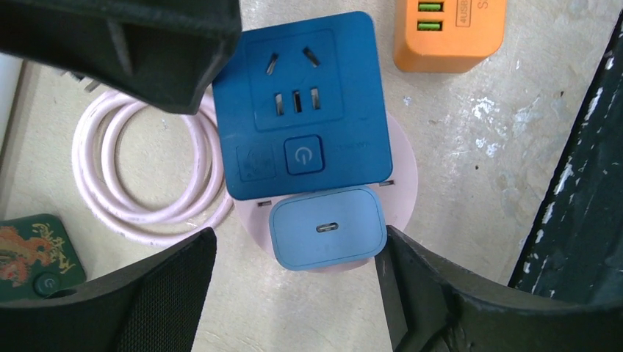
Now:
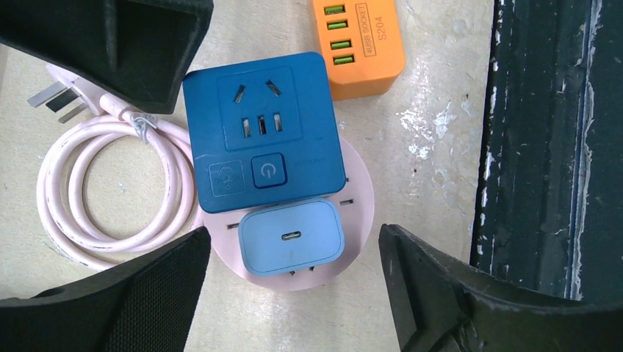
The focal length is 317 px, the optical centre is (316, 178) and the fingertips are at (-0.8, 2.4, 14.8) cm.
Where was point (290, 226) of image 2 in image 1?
[326, 216]
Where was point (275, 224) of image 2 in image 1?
[310, 214]
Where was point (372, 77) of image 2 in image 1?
[457, 52]
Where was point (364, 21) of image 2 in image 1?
out of view
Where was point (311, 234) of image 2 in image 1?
[349, 226]
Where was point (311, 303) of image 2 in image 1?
[333, 280]
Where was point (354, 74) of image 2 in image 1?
[437, 45]
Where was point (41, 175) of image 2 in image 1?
[74, 145]
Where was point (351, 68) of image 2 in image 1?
[435, 37]
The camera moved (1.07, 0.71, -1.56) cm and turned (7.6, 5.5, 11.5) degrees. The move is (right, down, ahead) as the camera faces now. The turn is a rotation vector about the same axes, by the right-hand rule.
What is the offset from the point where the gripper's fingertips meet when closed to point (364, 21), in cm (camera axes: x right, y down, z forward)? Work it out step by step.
Match in image 1: out of view, so can't triangulate
Estimated depth ≈ 18.7 cm
Right of the camera ≈ 2.9 cm
Down from the camera ≈ -9.4 cm
From the fingertips = (right, down, depth) - fingertips = (2.9, -9.4, 18.7) - (-0.8, 2.4, 14.8) = (3.7, -11.8, 3.9) cm
Would closing now pinch that exact spot? no
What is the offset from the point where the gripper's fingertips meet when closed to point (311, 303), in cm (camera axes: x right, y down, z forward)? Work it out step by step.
Match in image 1: (333, 280)
Lens distortion: small
Corrected for the turn = (333, 280) rotated by (-7.6, -5.5, -11.5) degrees = (328, 325)
Shift in y = 325 - 303 = 22 px
Pixels from centre = 325 - 178 = 147 px
Depth = (focal length · move down - pixels from centre · move ahead) / shift = (317 · 0.71 - 147 · (-1.56)) / 22 = (225.07 - (-229.32)) / 22 = 454.39 / 22 = 20.7 cm
Right of the camera = (x - centre x) · depth / focal length = (311 - 316) · 20.7 / 317 = -0.3 cm
Down from the camera = (y - centre y) · depth / focal length = (303 - 178) · 20.7 / 317 = 8.2 cm
From the fingertips = (right, down, depth) - fingertips = (-0.3, 8.2, 20.7) - (-0.8, 2.4, 14.8) = (0.5, 5.8, 5.9) cm
Would closing now pinch that exact spot? no
